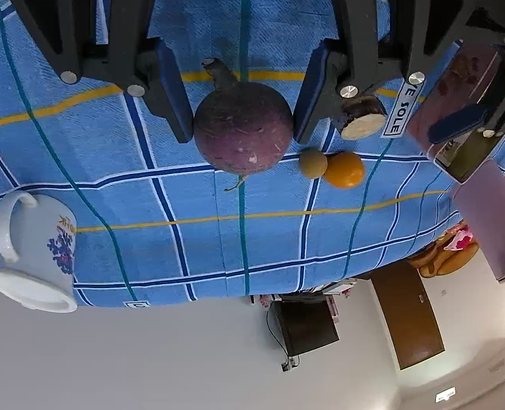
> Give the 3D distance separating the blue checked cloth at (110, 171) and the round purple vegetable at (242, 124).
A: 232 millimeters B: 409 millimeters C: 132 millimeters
C
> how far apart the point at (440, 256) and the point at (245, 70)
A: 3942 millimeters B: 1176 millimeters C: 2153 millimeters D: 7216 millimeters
A
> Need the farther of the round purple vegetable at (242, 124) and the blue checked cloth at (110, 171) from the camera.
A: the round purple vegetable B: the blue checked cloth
B
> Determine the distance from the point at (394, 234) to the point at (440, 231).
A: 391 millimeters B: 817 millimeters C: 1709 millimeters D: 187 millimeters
D
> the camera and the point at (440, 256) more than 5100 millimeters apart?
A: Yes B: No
B
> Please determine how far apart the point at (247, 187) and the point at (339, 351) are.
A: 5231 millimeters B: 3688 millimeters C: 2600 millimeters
C
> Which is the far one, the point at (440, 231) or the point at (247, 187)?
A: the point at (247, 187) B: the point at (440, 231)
B
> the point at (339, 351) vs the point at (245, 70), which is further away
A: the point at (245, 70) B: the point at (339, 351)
B
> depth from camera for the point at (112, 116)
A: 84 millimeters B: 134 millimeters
B
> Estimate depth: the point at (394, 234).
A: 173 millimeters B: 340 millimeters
B
